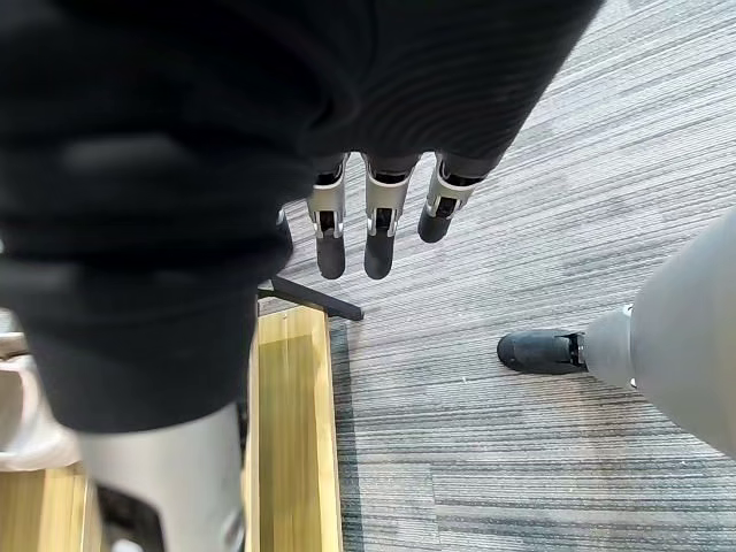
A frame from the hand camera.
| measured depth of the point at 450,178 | 0.12 m |
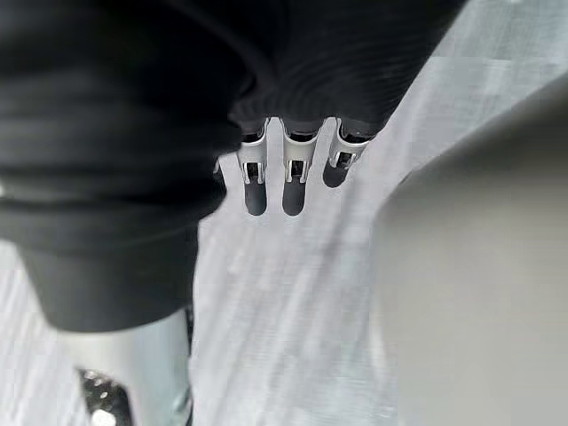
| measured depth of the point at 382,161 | 0.55 m |
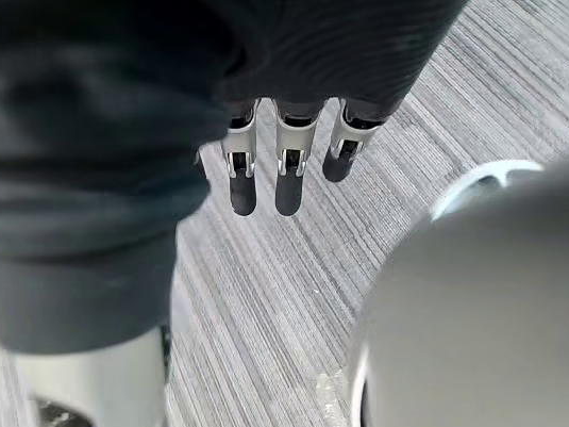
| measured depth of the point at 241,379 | 0.58 m |
